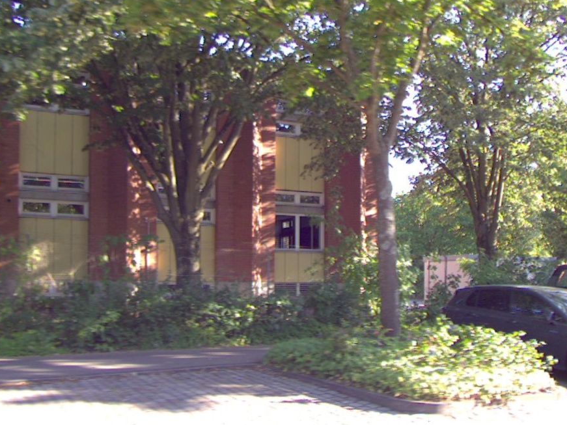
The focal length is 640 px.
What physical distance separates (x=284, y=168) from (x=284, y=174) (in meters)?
0.25

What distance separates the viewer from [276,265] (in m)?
25.9

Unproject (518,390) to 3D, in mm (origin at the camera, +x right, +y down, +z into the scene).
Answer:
(3069, 2236, 8351)

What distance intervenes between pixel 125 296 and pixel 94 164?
35.2 ft

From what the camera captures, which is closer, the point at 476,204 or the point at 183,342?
the point at 183,342

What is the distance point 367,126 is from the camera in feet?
32.3

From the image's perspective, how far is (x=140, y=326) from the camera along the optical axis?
12.8 meters

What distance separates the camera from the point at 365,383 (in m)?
8.34

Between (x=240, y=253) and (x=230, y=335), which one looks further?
(x=240, y=253)

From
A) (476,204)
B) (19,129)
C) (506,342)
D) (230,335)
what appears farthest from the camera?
(476,204)

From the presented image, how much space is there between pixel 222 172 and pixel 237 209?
1.53 meters

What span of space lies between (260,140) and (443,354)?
17807 millimetres

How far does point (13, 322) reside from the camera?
40.3ft

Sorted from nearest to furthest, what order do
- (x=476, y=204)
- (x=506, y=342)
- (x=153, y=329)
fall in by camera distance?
(x=506, y=342), (x=153, y=329), (x=476, y=204)

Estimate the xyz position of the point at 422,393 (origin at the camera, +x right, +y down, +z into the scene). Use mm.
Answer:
(1705, 2146, 7828)

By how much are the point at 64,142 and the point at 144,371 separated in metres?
15.3

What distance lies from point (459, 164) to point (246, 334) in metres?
13.1

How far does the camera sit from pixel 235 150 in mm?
24961

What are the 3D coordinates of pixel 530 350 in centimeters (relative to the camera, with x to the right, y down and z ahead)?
(357, 193, 931)

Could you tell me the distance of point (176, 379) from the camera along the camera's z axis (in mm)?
8827

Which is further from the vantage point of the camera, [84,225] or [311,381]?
[84,225]

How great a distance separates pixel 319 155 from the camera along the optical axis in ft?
78.7

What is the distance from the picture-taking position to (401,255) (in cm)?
1692
